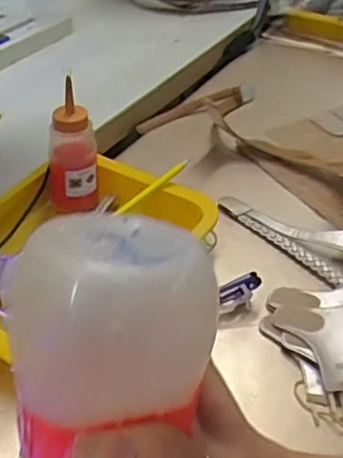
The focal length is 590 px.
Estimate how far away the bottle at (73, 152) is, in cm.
59.4
